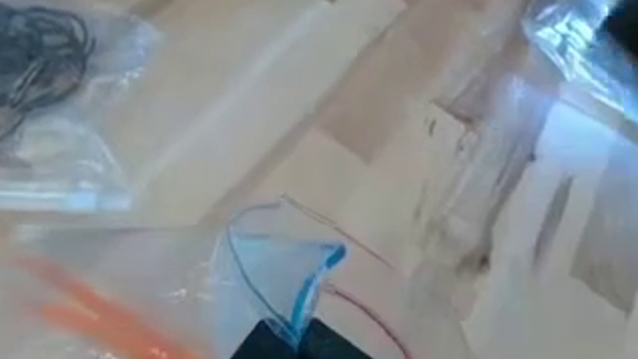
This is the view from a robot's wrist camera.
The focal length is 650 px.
Q: For this image, determine the depth of point column 588, row 115.
A. 83.8 centimeters
B. 51.5 centimeters
A: B.
Q: the depth at point column 119, row 17?
A. 26.5 centimeters
B. 18.6 centimeters
C. 37.9 centimeters
D. 13.0 centimeters
A: C.
Q: Which is further into the scene, point column 287, row 35 or point column 297, row 199?
A. point column 287, row 35
B. point column 297, row 199
A: A.
Q: how far away is point column 480, row 345 from the camera in this shot
A. 35.3 centimeters
B. 71.4 centimeters
A: A.
Q: what depth is point column 544, row 1 at
A. 155.2 centimeters
B. 95.2 centimeters
C. 58.4 centimeters
A: C.
